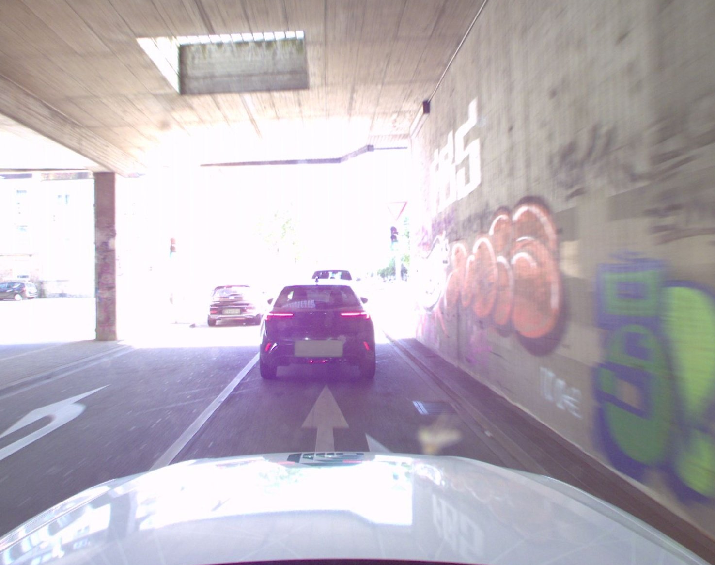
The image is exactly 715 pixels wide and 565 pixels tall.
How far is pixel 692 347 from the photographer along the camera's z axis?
281 cm

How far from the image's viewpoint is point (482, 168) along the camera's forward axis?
6.22 meters

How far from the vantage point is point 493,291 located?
6023 millimetres

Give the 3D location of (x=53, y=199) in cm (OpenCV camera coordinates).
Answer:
(-2858, -769, 4168)

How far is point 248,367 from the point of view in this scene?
8114 millimetres

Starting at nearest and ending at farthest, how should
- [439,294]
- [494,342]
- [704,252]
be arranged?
[704,252], [494,342], [439,294]

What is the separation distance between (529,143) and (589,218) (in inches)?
53.6

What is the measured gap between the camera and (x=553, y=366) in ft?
14.7

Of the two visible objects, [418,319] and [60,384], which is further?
[418,319]

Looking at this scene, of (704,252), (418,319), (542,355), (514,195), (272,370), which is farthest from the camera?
(418,319)

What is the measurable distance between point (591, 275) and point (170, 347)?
8975 mm

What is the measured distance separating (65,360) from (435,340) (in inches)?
267

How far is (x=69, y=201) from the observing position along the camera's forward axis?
4173cm

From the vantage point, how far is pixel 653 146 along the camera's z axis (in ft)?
10.1

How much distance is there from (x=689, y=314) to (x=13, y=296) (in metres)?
47.1

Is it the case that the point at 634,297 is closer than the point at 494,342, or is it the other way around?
the point at 634,297

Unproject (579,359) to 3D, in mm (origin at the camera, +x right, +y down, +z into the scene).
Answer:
(1797, 617, 4029)

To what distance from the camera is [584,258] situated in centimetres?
389

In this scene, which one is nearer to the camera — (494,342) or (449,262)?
(494,342)

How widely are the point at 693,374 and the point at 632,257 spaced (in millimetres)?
841

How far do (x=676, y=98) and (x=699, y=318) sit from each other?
126 cm

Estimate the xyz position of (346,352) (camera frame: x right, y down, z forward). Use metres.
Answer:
(-0.19, 0.98, 6.74)

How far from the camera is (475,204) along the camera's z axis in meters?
6.61
